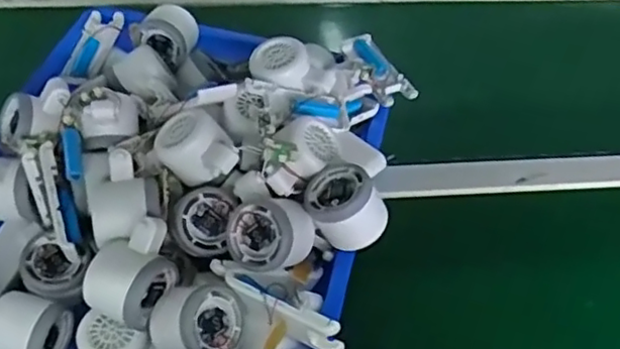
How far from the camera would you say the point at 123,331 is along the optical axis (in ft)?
1.695

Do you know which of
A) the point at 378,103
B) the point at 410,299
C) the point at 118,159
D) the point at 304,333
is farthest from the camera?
the point at 410,299

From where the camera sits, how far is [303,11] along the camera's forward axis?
2.931 ft

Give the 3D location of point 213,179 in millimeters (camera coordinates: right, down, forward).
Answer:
(-83, 4, 555)

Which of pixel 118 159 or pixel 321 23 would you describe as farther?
pixel 321 23

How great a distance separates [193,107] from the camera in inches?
21.97

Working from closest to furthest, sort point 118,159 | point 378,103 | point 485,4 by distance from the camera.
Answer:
point 118,159, point 378,103, point 485,4

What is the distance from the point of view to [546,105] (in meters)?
0.904

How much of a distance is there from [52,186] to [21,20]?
461mm

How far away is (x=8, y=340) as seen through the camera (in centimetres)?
51.7

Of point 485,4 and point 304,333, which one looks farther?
point 485,4

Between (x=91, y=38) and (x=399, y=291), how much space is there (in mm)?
494

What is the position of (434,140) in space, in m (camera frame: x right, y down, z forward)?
(0.174, -0.047, 0.900)

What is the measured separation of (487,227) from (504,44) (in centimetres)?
28.3

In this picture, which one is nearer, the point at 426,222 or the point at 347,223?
the point at 347,223

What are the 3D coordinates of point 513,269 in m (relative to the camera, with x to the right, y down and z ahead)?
(0.247, 0.116, 0.782)

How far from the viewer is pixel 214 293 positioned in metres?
0.495

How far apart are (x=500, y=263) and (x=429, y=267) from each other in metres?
0.093

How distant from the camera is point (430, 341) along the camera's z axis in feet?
2.680

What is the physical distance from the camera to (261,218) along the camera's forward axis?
0.514m

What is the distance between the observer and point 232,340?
0.499 m

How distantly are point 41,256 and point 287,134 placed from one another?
23.6cm

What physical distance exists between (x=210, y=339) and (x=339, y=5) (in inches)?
21.85
